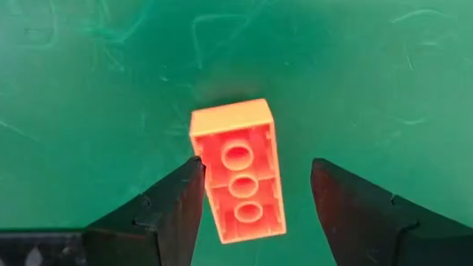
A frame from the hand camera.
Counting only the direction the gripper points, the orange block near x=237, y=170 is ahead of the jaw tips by 0.3 in.
